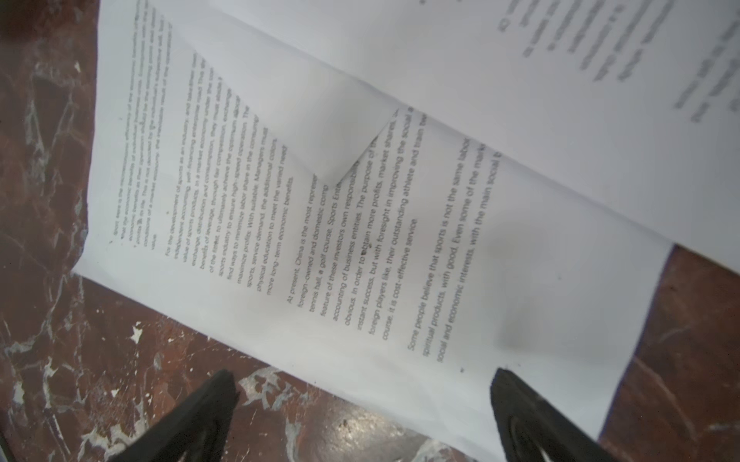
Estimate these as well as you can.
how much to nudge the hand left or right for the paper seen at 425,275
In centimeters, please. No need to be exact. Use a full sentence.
Relative to the jaws, the side-to-side position of the paper seen at 425,275 is 3 centimeters right.
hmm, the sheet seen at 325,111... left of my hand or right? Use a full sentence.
Relative to the end effector, the sheet seen at 325,111 falls on the left.
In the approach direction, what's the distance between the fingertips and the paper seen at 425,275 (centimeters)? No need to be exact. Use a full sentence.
In the pointing direction, the distance still to close between the jaws and the paper seen at 425,275 is 3 centimeters.
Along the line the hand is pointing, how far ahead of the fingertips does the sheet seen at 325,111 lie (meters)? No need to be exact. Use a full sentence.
Along the gripper's pointing direction, the sheet seen at 325,111 lies ahead of the fingertips by 0.07 meters.
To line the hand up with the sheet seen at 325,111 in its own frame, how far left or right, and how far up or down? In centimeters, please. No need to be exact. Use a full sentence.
The alignment correction needed for the sheet seen at 325,111 in the gripper frame is 2 centimeters left and 8 centimeters up.
